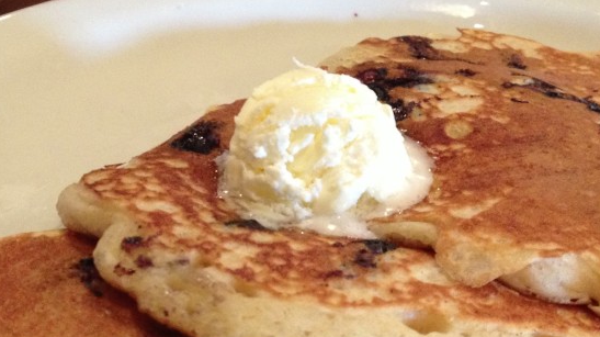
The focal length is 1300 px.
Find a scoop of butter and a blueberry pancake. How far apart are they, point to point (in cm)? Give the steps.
Scoop of butter: pixel (320, 156), depth ≈ 29.3 cm
Blueberry pancake: pixel (337, 296), depth ≈ 26.9 cm
Gap across the image ≈ 3.2 cm
Depth gap = 29.3 - 26.9 = 2.4 cm
Total distance = √(gap across the image² + depth gap²) = √(3.2² + 2.4²) = 4.0 cm
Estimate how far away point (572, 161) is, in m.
0.308
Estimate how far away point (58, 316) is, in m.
0.274
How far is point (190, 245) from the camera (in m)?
0.278
